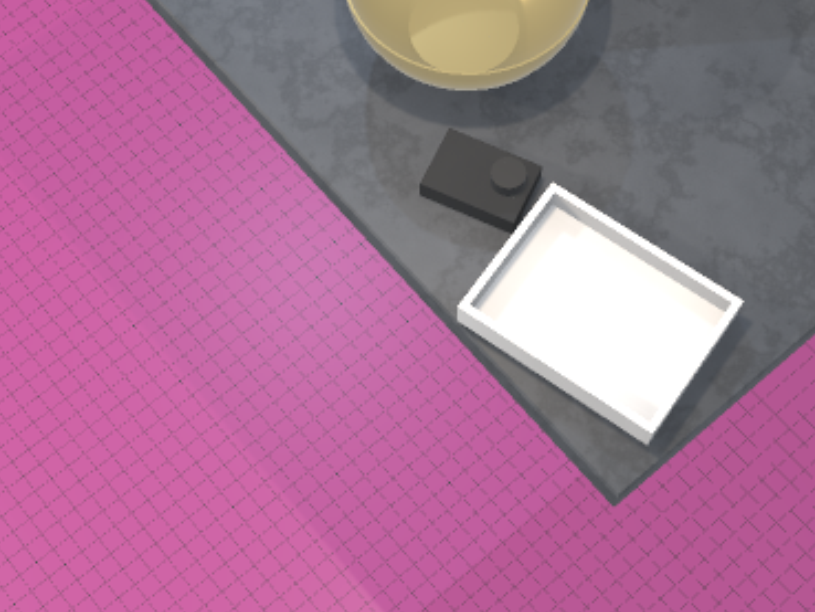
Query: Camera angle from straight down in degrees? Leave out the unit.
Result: 23
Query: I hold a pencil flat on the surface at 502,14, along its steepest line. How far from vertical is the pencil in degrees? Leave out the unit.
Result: 88
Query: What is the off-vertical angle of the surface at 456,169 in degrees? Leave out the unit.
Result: 90
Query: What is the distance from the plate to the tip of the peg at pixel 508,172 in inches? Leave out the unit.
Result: 0.5
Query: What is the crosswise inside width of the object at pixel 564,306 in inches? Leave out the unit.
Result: 4.5
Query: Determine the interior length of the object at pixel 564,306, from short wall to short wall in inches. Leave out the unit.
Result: 6.2
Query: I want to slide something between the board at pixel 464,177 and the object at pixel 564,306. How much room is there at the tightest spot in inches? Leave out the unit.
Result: 0.2
